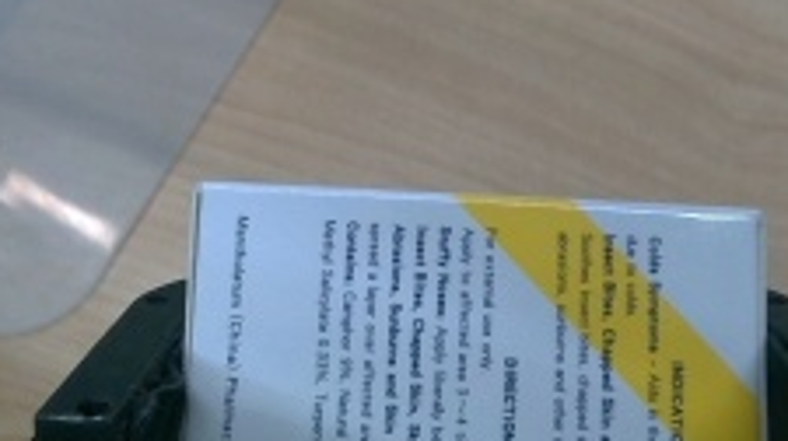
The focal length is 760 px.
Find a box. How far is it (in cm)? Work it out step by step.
Pixel: (474, 432)
Edges: (189, 399), (763, 424)
Apparent span = √((763 − 189)² + (424 − 399)²) = 575 px
True span ≈ 5.9 cm
Distance from the camera = focal length × true span / apparent span = 760 × 5.9 / 575 = 7.8 cm
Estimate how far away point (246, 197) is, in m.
0.081
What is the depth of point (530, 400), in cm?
7.6
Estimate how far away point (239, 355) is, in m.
0.078
